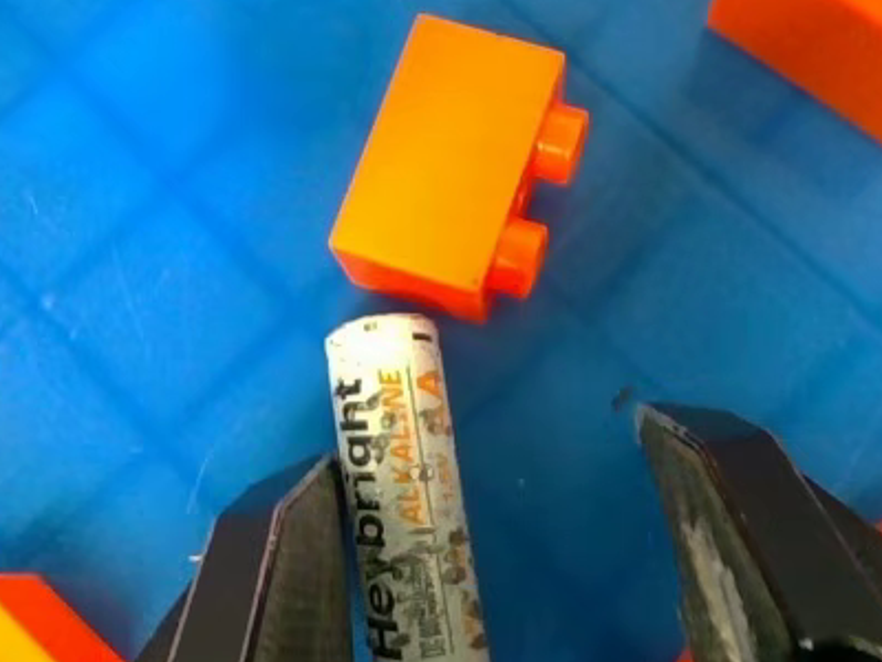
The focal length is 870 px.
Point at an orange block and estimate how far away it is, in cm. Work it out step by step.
Pixel: (433, 230)
Endpoints: (417, 302), (512, 38)
Span in pixels = sqrt((512 - 417)^2 + (302 - 38)^2) = 281 px
Actual span: about 3.4 cm
Depth = focal length * actual span / span in pixels = 870 * 3.4 / 281 = 10.5 cm
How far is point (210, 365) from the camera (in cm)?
11.7
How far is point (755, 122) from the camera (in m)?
0.118
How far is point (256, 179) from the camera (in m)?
0.121
